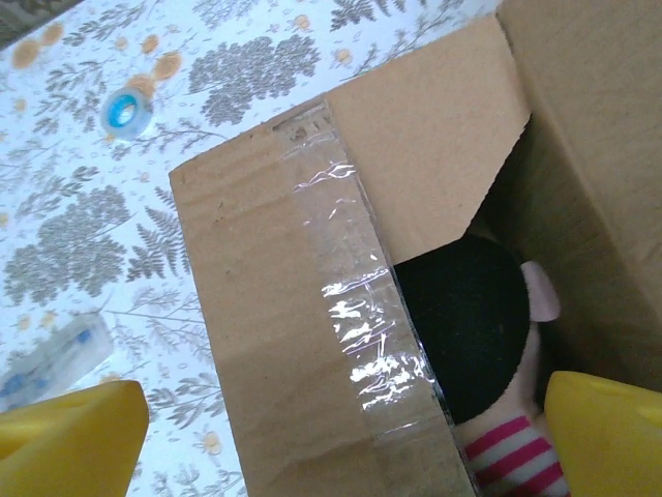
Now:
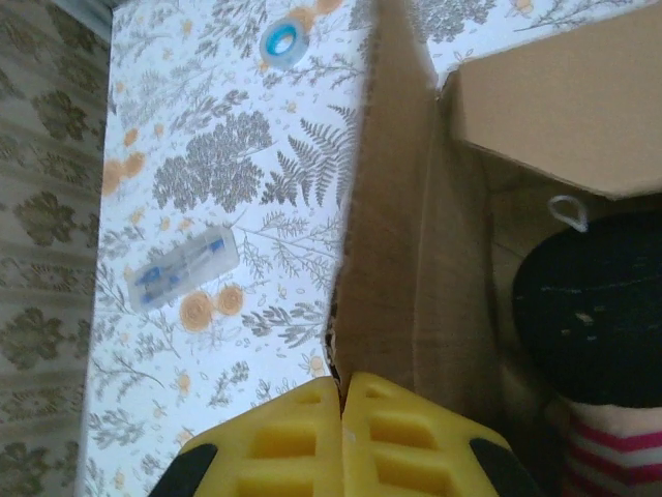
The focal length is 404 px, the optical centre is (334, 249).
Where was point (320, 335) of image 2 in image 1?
[210, 409]
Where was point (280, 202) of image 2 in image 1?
[148, 276]
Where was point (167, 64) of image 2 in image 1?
[2, 146]
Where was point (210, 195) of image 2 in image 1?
[71, 281]
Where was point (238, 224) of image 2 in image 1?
[106, 307]
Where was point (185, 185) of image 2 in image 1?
[41, 275]
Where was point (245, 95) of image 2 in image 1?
[94, 170]
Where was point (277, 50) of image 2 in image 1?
[121, 120]
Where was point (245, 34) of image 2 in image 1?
[85, 107]
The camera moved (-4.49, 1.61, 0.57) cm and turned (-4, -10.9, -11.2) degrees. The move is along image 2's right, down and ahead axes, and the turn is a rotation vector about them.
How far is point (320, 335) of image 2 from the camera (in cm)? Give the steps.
Same point in image 1: (210, 409)
Lens distortion: small
With the camera's turn undone = (210, 409) rotated by (4, 10.9, 11.2) degrees = (268, 353)
Parallax in x = 268 − 320 = -52 px
Pixels from centre = 268 − 334 = -66 px
Depth = (focal length × move right − pixels from centre × move ahead) ÷ parallax = (404 × (-4.49) − (-66) × 0.57) ÷ (-52) = (-1813.96 − (-37.62)) ÷ (-52) = -1776.34 ÷ (-52) = 34.2 cm
